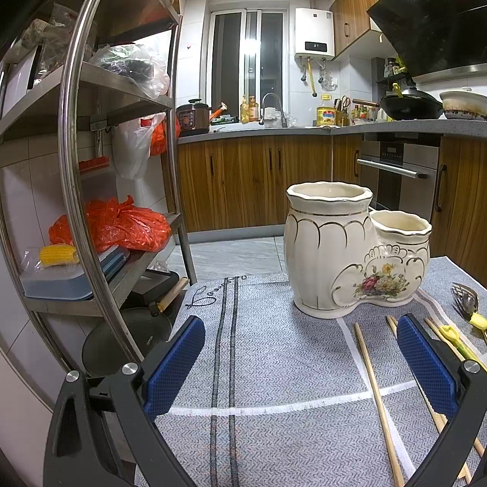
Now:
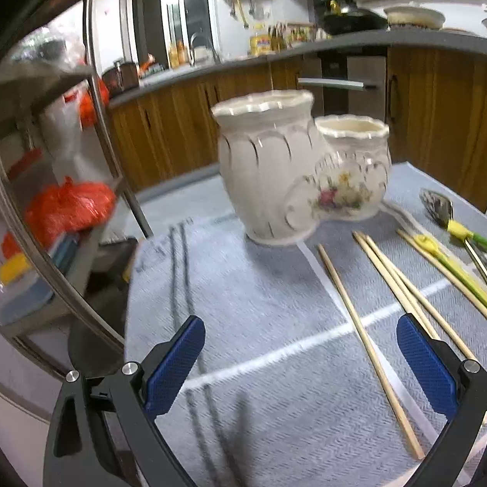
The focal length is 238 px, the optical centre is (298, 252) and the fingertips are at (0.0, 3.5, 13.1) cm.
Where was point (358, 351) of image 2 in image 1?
[372, 415]
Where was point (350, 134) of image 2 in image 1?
[398, 231]
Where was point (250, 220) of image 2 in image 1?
[300, 290]
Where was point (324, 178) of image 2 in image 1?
[371, 267]
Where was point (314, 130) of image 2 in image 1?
[369, 223]
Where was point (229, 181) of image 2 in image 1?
[290, 254]
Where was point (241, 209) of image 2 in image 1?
[295, 279]
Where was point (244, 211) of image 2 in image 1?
[297, 282]
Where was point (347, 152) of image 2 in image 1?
[393, 246]
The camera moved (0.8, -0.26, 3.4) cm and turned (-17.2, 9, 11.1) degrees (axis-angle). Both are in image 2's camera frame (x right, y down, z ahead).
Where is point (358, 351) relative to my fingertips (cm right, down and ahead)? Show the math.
In image 1: (372, 415)
Lens distortion: too large to triangulate
Depth ≈ 15.0 cm
Right of the camera ≈ 4.1 cm
Down from the camera ≈ 6.8 cm
Offset = (right, down, depth) − fingertips = (4.1, 6.8, 15.0) − (0.0, 3.5, 13.1) = (4.1, 3.3, 1.9) cm
Is that point where the fingertips would close? no
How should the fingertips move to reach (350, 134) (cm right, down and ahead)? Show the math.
In image 1: (398, 231)
Lens distortion: too large to triangulate
Depth ≈ 18.6 cm
Right of the camera ≈ 4.5 cm
Down from the camera ≈ -10.4 cm
Offset = (right, down, depth) − fingertips = (4.5, -10.4, 18.6) − (0.0, 3.5, 13.1) = (4.5, -13.9, 5.5) cm
Is that point where the fingertips would close? no
